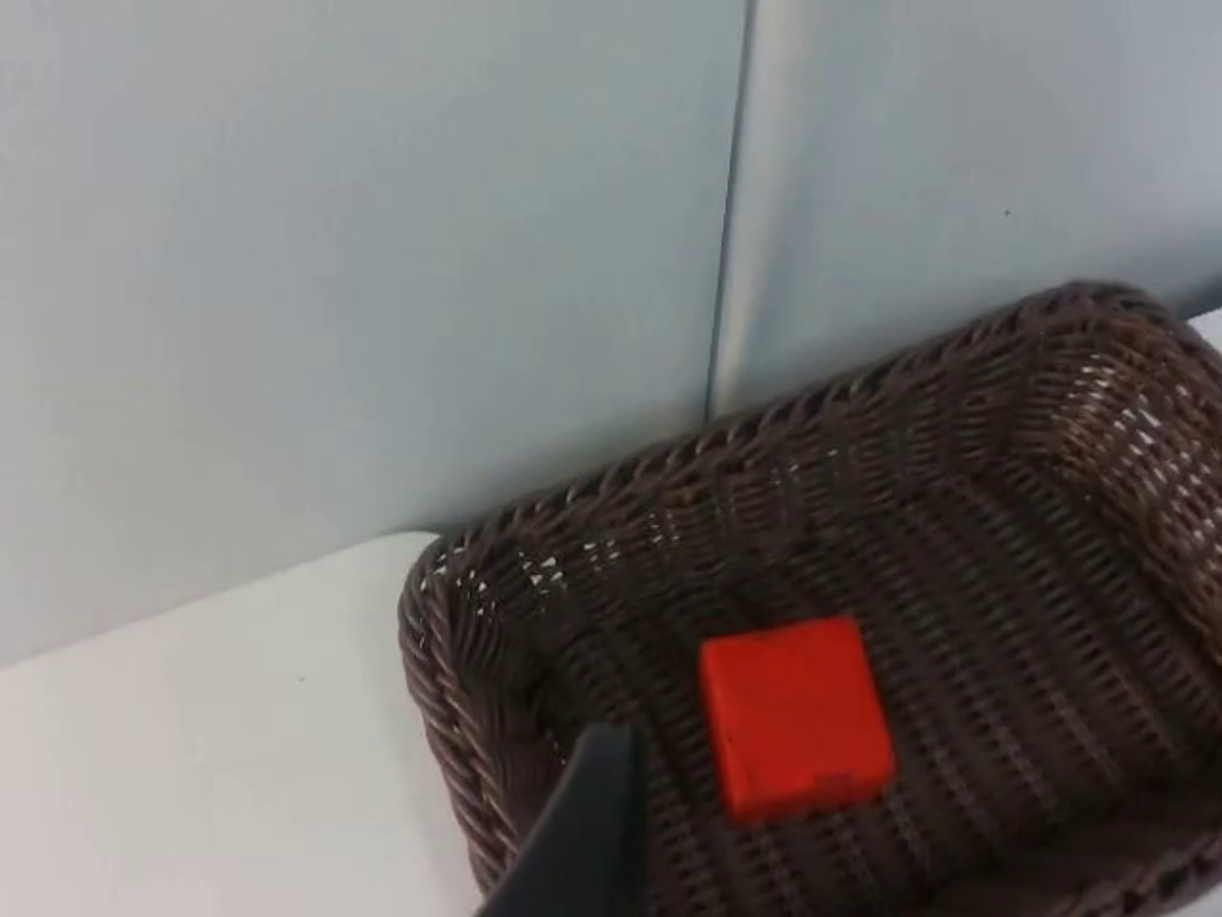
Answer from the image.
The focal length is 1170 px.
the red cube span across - 5.1 centimeters
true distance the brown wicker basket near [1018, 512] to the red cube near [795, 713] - 13.8 centimeters
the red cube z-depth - 34.9 centimeters
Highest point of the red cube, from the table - 7.0 centimeters
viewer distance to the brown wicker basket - 43.1 centimeters
